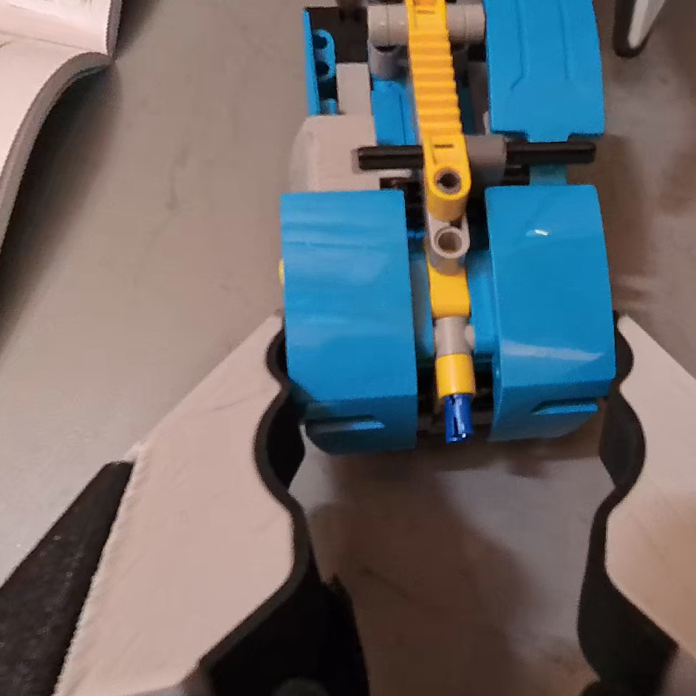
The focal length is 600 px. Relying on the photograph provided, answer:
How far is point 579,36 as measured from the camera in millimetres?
120

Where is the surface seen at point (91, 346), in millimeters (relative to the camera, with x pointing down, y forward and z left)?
(0, 175, 64)

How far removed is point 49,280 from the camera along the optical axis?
18.3 cm

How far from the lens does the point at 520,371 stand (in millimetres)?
112

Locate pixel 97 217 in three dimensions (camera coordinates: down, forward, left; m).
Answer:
(-0.037, 0.189, 0.067)

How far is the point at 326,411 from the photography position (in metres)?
0.12

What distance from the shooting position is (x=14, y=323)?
179mm

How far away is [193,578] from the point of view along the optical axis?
75 millimetres

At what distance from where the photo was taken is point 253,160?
193mm

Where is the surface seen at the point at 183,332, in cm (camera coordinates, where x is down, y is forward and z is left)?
(-0.4, 17.4, 4.1)

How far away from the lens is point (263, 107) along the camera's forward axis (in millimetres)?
200

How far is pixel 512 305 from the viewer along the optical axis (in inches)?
4.42
